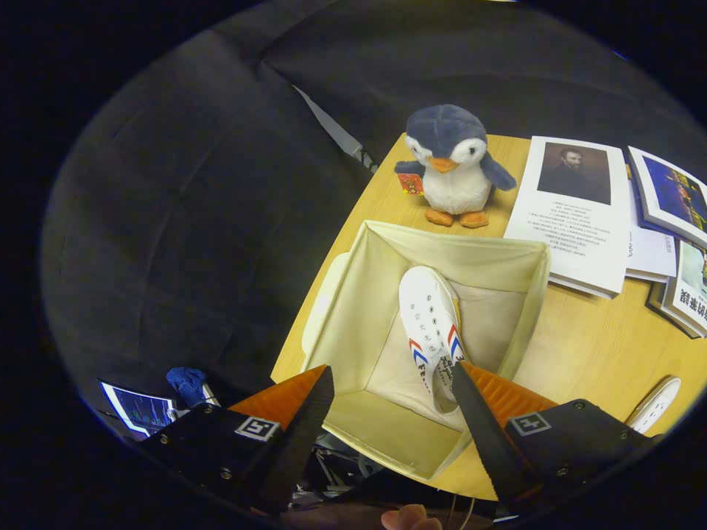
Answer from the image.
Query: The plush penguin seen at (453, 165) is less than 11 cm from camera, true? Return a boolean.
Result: False
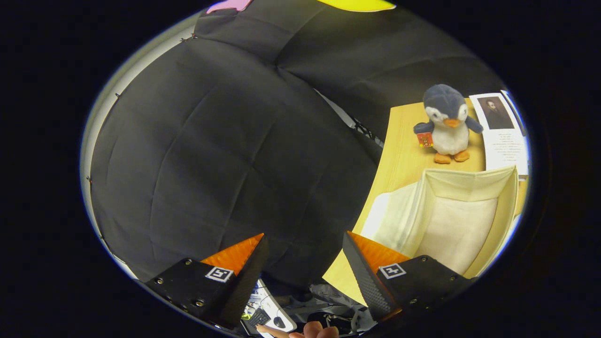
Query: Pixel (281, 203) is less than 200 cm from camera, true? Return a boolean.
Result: True
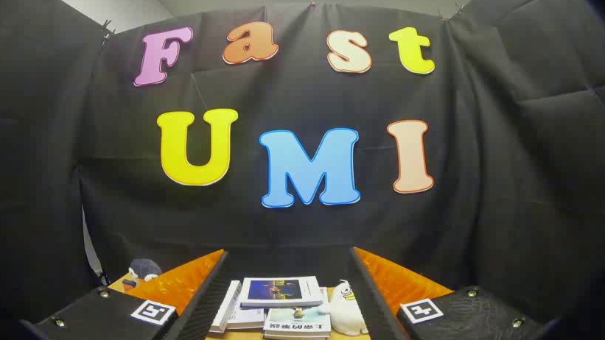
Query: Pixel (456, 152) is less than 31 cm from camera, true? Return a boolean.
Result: False
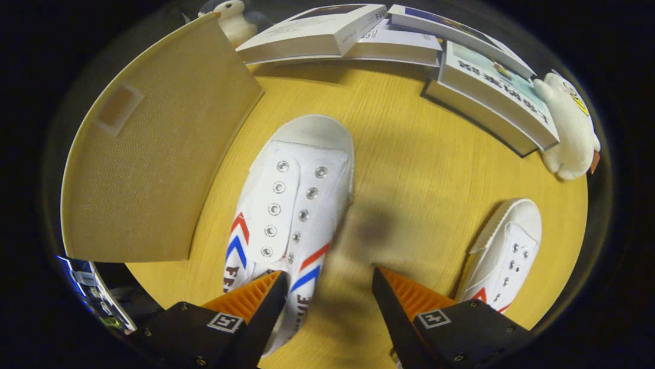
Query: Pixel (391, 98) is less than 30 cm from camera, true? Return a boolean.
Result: True
